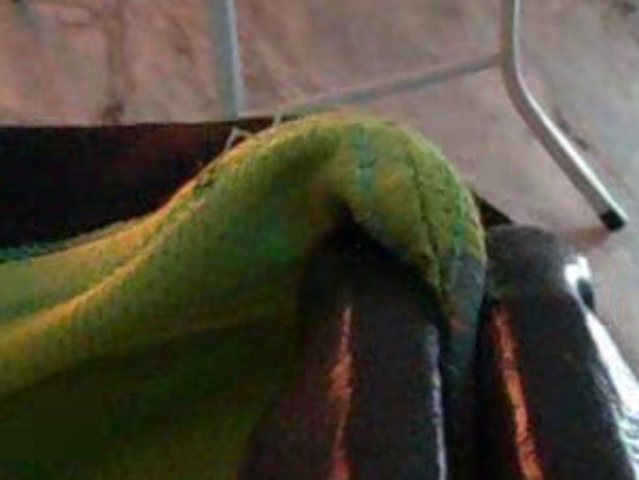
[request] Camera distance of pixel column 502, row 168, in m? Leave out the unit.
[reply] 1.021
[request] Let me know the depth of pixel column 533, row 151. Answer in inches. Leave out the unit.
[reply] 41.2
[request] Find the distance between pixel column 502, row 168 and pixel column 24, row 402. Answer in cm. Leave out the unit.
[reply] 96.5
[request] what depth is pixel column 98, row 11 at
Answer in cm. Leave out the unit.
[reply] 106.8
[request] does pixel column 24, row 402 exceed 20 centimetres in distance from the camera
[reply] no
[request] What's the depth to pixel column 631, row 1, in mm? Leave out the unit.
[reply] 1283
